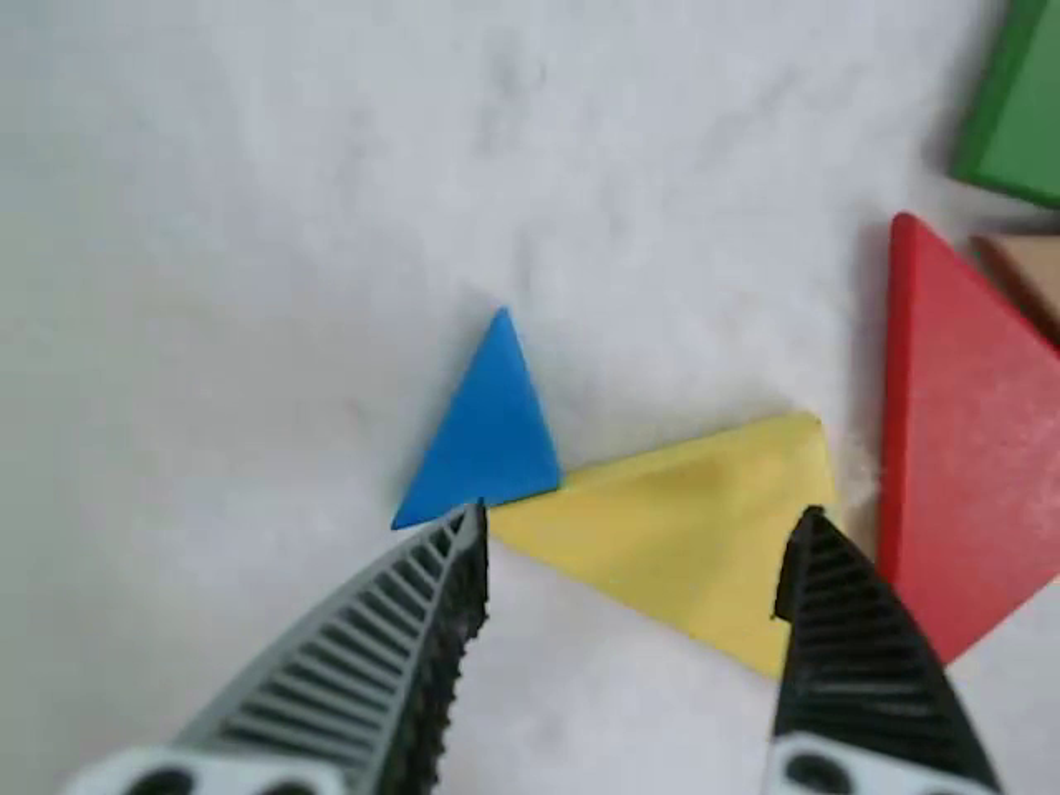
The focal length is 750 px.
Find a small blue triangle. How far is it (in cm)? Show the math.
Pixel: (486, 431)
Opposite edges: (443, 414), (560, 473)
Size in the image = √((560 − 443)² + (473 − 414)²) = 131 px
Physical size ≈ 2.4 cm
Depth = focal length × physical size / size in the image = 750 × 2.4 / 131 = 13.7 cm
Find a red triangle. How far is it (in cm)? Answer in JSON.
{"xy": [969, 482], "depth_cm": 13.2}
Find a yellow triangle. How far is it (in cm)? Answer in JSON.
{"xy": [686, 505], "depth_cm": 13.8}
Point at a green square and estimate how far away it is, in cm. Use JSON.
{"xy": [1014, 100], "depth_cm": 11.4}
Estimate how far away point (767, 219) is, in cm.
12.9
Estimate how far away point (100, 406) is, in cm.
14.5
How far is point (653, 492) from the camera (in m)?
0.138
